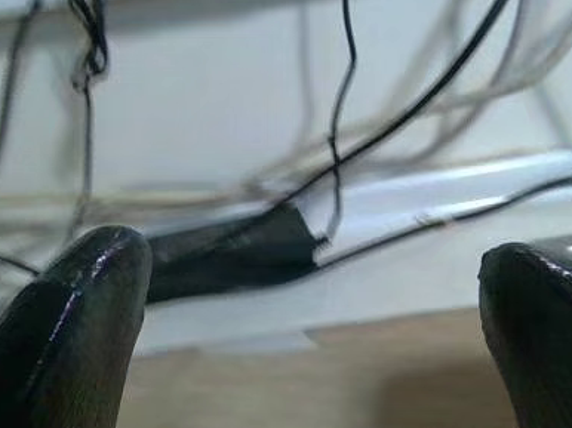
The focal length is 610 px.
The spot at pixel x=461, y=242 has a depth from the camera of 44 cm.
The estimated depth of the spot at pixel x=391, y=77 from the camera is 43 cm.
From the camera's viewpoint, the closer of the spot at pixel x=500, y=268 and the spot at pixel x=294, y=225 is the spot at pixel x=500, y=268.
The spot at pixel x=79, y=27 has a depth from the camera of 40 cm.
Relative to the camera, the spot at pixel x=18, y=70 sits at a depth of 41 cm.
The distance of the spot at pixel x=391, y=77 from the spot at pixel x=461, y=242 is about 13 cm.
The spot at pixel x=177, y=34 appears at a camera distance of 41 cm.
